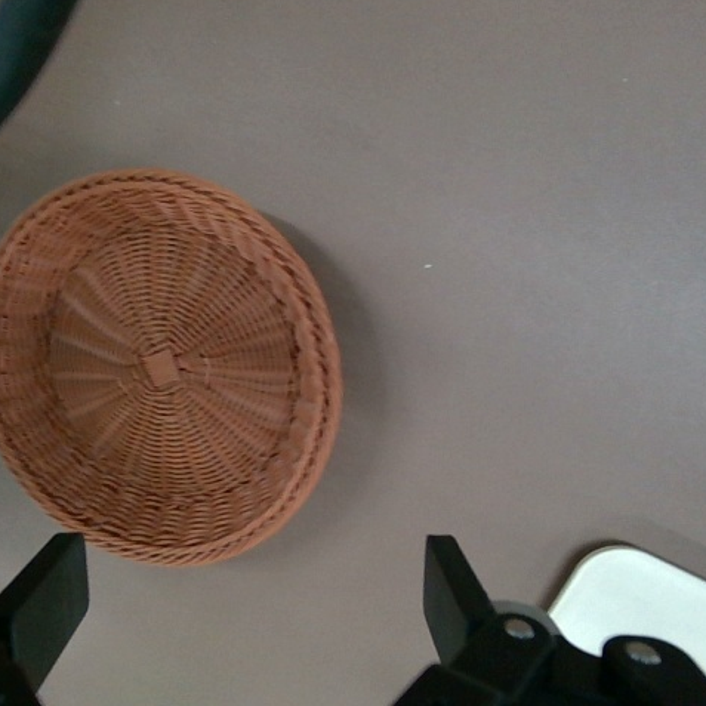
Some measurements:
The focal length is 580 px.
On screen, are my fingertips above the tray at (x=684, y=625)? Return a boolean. True.
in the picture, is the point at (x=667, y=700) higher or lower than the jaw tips Lower.
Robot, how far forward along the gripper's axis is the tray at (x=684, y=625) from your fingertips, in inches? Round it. 8 inches.
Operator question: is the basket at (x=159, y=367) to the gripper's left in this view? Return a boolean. True
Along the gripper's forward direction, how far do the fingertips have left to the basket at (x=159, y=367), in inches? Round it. 11 inches.
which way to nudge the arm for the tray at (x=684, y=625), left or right Right.
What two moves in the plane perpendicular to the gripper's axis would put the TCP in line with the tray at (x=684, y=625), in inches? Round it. 11 inches right, 7 inches down.
